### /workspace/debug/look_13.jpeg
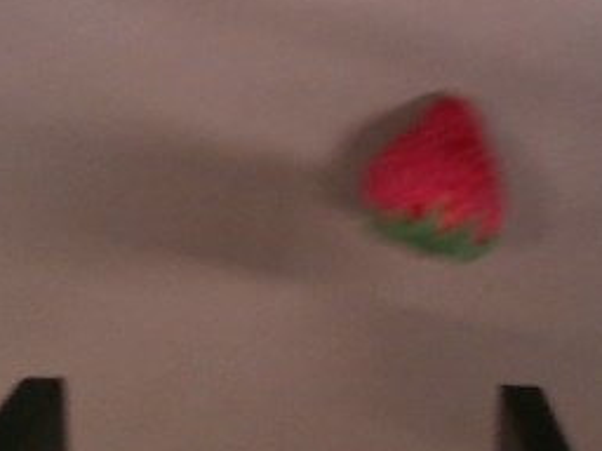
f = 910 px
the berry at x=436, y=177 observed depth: 197 mm.
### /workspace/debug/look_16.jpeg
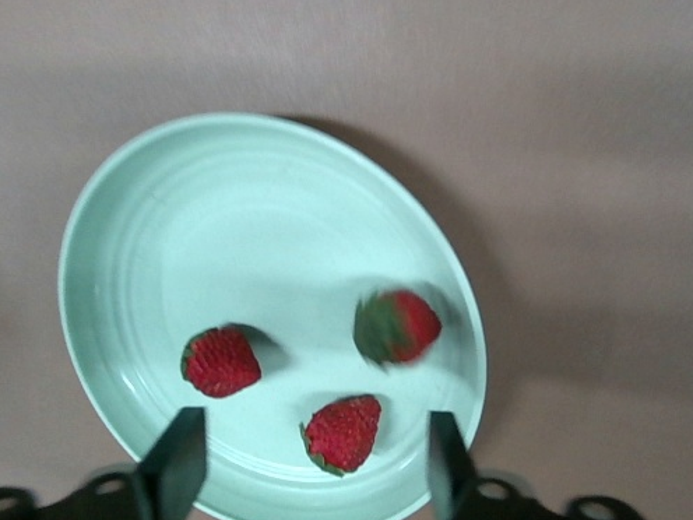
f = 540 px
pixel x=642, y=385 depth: 215 mm.
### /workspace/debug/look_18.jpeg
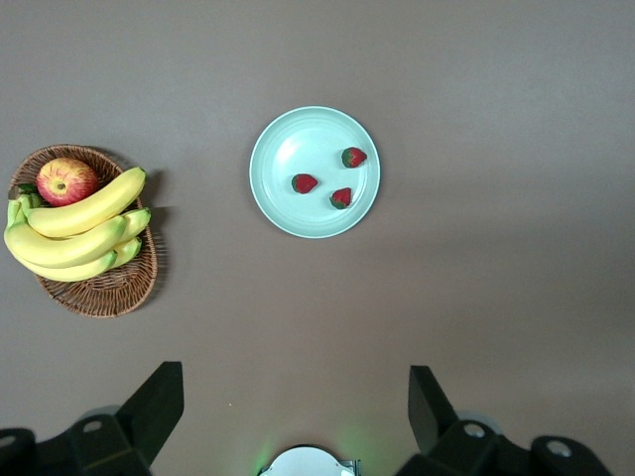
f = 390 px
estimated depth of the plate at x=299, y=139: 593 mm.
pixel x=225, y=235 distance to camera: 633 mm.
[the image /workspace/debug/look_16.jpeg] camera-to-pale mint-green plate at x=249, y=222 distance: 239 mm.
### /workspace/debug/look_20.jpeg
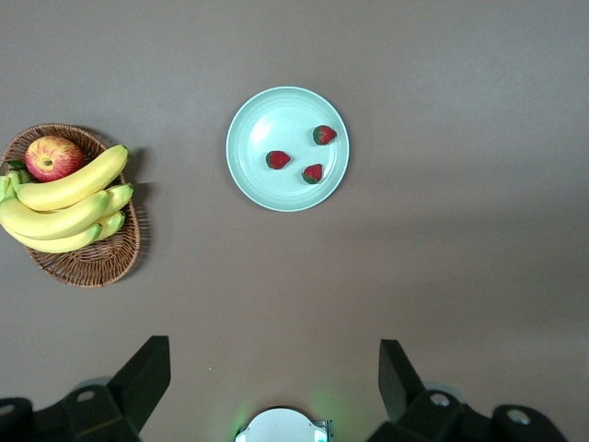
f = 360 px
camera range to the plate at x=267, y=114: 580 mm.
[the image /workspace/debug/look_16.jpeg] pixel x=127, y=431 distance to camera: 276 mm.
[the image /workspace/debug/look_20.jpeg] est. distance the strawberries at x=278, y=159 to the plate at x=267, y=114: 78 mm.
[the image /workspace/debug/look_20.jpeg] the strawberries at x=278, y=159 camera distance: 573 mm.
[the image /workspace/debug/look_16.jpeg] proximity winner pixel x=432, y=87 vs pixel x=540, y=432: Pixel x=432, y=87.
